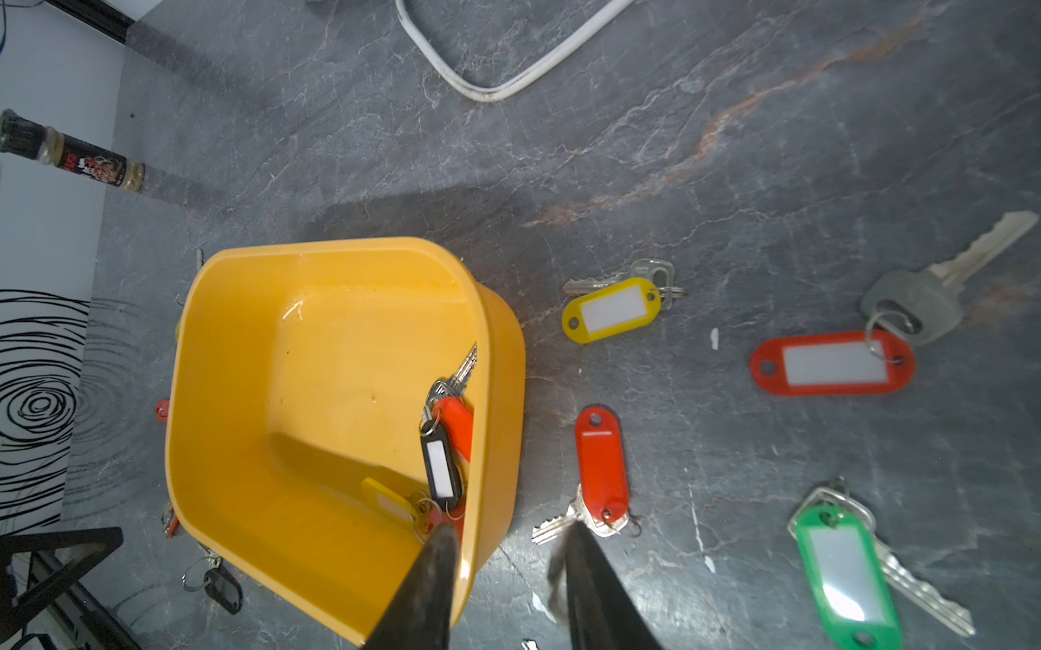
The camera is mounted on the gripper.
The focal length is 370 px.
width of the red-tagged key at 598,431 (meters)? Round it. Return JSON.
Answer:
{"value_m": 0.02}
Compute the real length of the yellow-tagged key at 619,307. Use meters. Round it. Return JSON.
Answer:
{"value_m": 0.05}
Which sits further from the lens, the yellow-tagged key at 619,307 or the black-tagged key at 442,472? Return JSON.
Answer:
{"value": "black-tagged key"}
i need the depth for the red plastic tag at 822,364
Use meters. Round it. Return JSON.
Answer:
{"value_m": 0.14}
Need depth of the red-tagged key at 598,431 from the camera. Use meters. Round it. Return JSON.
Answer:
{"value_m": 0.18}
